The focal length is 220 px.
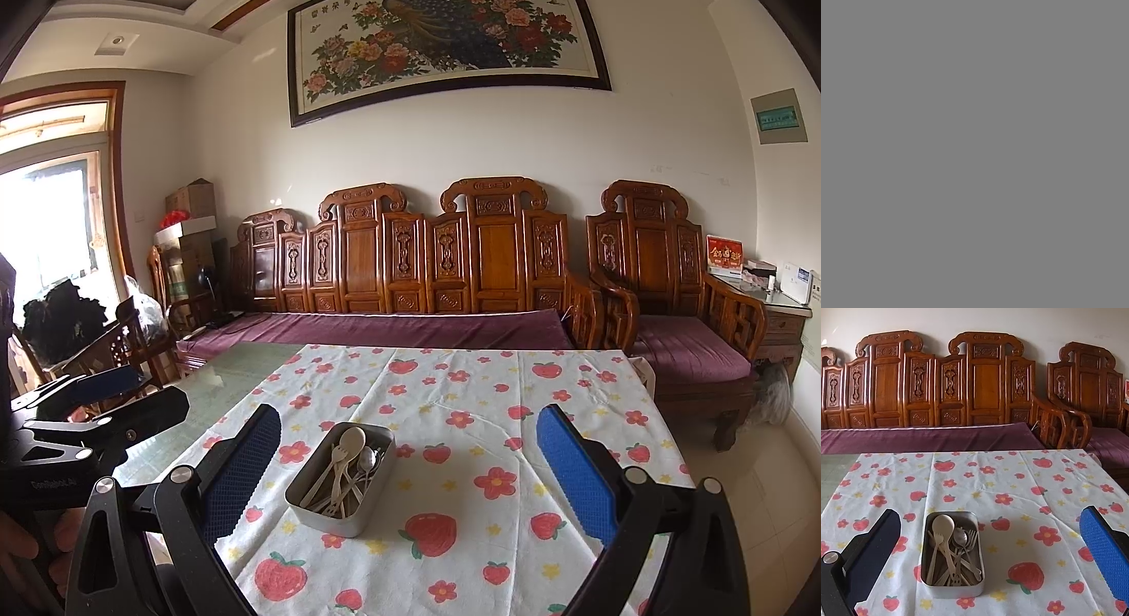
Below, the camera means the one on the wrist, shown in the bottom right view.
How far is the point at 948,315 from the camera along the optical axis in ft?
4.259

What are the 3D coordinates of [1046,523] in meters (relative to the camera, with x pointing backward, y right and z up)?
(-0.570, 0.191, -0.171)

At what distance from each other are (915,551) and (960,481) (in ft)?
1.028

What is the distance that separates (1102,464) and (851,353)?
73.25 inches

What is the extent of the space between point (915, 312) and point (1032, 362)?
0.915 metres

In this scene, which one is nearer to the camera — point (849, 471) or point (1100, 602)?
point (1100, 602)

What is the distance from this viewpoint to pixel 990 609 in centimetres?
36.1

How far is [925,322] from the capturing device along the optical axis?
51.61 inches

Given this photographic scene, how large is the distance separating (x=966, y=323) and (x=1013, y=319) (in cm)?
33.5

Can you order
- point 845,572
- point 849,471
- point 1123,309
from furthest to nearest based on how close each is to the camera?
point 1123,309, point 849,471, point 845,572

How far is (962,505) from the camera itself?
2.094ft

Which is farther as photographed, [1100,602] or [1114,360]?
[1114,360]

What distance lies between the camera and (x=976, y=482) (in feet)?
2.433

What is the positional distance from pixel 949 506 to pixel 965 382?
41.52 inches

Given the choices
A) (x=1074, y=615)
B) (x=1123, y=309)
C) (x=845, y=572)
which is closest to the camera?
(x=845, y=572)

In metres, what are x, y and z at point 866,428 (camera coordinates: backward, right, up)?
(-1.442, -0.773, 0.223)

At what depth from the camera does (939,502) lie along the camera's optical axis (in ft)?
2.126

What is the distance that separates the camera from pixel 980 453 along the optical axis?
916mm

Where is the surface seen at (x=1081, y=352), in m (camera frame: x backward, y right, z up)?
(-1.397, 0.798, 0.827)

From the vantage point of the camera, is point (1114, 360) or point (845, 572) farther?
point (1114, 360)

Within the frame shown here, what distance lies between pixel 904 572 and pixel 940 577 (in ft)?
0.267

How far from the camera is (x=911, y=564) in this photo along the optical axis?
0.452 metres

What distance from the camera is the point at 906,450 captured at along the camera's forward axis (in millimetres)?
1160
